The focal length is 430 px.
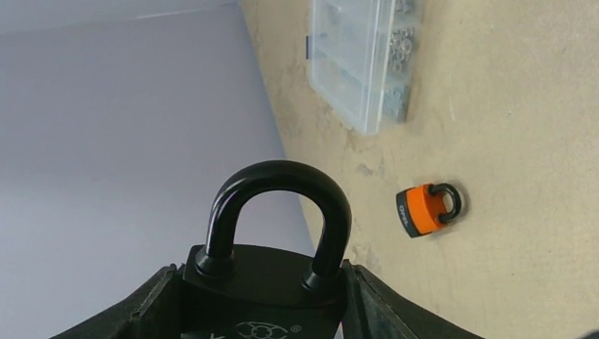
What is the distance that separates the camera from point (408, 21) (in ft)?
1.151

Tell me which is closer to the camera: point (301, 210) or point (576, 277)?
point (576, 277)

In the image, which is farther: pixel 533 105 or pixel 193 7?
pixel 193 7

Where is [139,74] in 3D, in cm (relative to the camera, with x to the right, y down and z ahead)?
(-30.8, -18.1, 80.0)

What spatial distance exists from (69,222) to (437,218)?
61.2 cm

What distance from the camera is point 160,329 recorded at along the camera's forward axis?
99 mm

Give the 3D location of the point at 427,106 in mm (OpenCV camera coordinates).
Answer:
(110, -54, 378)

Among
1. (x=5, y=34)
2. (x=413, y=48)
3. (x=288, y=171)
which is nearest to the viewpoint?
(x=288, y=171)

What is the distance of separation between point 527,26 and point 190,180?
61.5 cm

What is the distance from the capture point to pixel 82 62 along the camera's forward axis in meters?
0.780

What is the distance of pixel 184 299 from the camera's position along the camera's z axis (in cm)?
12.5

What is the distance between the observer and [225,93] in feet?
2.736

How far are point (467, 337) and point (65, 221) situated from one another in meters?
0.759

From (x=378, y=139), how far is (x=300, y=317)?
1.186 ft

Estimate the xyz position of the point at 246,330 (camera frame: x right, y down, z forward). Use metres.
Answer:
(-0.017, 0.050, 0.128)

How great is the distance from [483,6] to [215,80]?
2.010ft

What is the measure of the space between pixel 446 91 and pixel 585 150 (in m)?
0.121

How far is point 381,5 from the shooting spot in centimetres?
33.9

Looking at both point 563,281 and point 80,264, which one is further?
point 80,264

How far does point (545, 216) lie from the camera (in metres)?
0.288

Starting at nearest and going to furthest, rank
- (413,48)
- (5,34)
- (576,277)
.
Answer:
(576,277) < (413,48) < (5,34)

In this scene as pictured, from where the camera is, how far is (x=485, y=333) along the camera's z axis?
0.373 m

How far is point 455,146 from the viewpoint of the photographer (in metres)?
0.356
